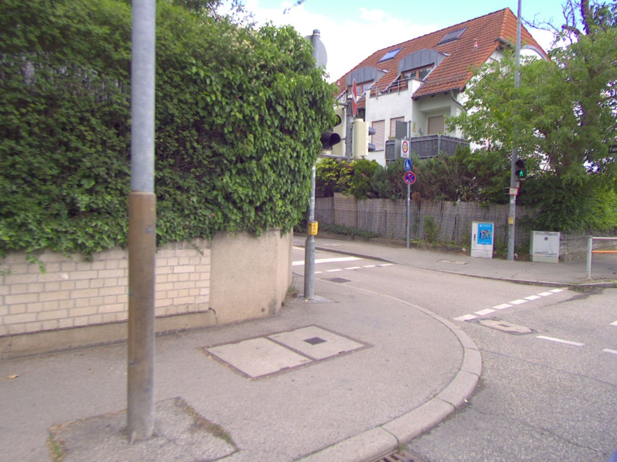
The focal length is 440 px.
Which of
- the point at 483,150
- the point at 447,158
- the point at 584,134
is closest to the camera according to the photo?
the point at 584,134

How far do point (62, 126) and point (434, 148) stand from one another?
1539cm

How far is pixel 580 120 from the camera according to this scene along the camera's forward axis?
512 inches

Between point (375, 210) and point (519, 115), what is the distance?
6662 mm

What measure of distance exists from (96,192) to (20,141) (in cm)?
72

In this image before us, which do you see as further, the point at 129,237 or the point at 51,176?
the point at 129,237

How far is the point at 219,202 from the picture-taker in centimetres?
482

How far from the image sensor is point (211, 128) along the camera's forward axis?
467 cm

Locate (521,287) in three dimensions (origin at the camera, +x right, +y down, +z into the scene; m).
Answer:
(4.27, 1.09, 9.23)

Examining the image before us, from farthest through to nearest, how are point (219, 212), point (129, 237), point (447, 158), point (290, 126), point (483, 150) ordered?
point (483, 150), point (447, 158), point (290, 126), point (219, 212), point (129, 237)

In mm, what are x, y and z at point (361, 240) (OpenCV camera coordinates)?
(1987, 333, 17026)

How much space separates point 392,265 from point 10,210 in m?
9.44

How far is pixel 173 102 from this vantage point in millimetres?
4274

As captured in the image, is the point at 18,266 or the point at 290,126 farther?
the point at 290,126

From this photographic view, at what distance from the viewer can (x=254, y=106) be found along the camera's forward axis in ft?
15.4

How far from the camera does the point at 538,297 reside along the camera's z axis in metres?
8.31

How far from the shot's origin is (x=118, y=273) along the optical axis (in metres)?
4.19

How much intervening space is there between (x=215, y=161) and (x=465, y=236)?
38.4 feet

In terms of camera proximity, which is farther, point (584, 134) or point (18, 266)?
point (584, 134)

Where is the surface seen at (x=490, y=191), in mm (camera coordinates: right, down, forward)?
(5658, -1214, 14142)

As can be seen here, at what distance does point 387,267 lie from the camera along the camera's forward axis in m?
11.3

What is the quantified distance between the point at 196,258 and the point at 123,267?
2.53 ft

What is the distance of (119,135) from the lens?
3964mm
